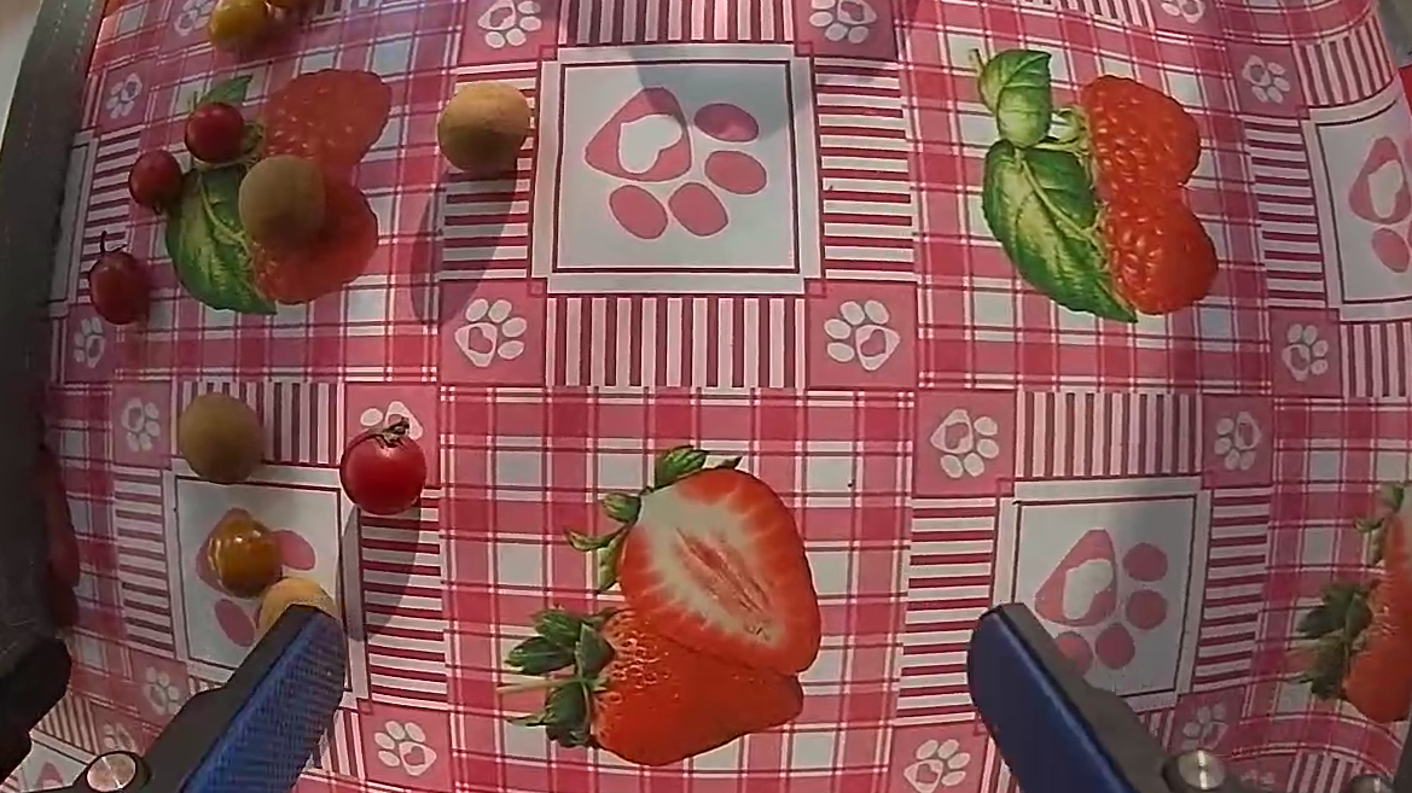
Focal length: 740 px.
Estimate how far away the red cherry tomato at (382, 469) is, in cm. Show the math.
Real span ~ 2.2 cm
Edges: (364, 432), (403, 510)
Apparent span = sqrt((403 - 364)**2 + (510 - 432)**2) = 87 px
Distance = focal length * real span / apparent span = 740 * 2.2 / 87 = 18.7 cm
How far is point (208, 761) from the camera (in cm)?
6.7
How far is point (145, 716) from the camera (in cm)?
20.6
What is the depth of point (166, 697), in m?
0.205
